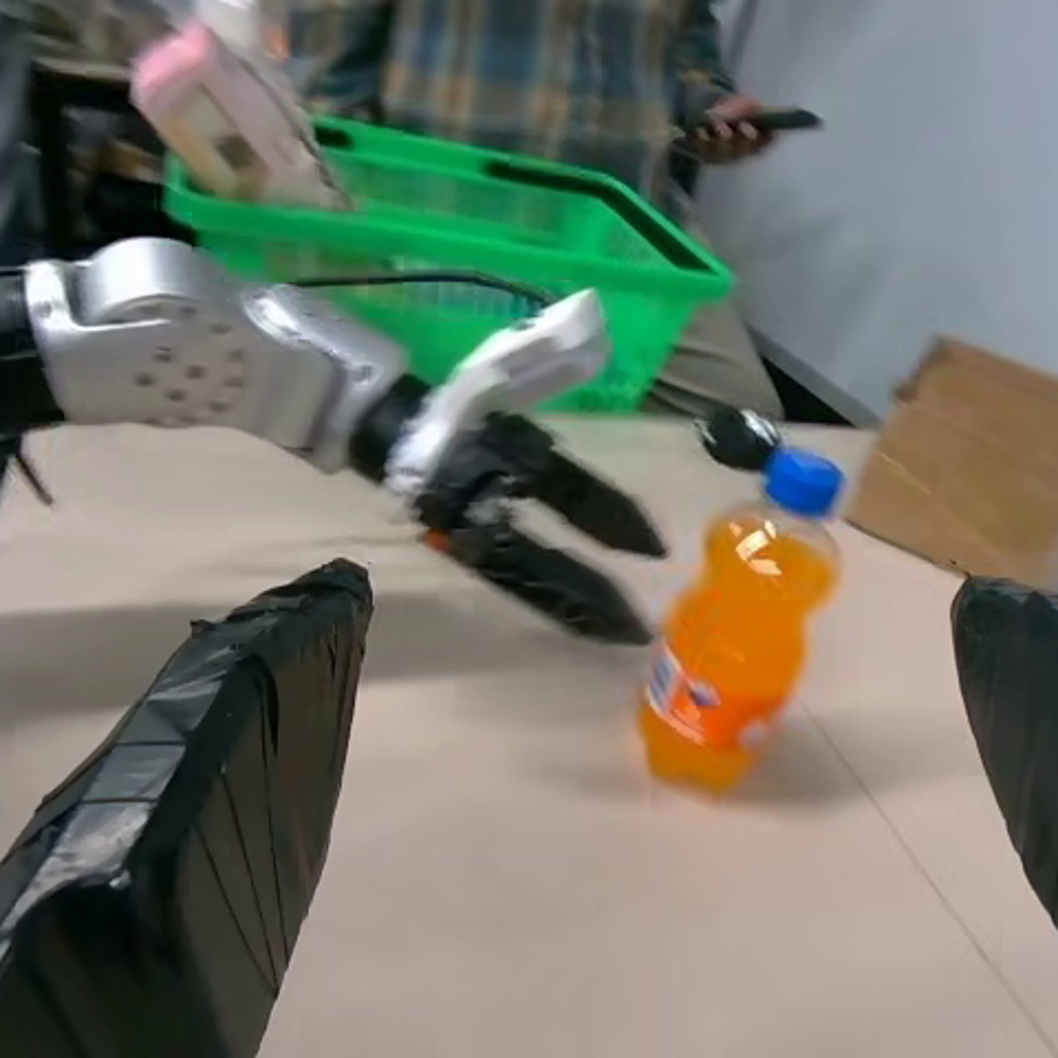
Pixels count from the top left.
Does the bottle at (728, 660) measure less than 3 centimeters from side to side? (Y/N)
N
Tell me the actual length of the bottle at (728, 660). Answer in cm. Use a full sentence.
The estimate for the length of the bottle at (728, 660) is 14.7 centimeters.
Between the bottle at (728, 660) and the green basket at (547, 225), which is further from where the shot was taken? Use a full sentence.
As for the green basket at (547, 225) and the bottle at (728, 660), the farther away is the green basket.
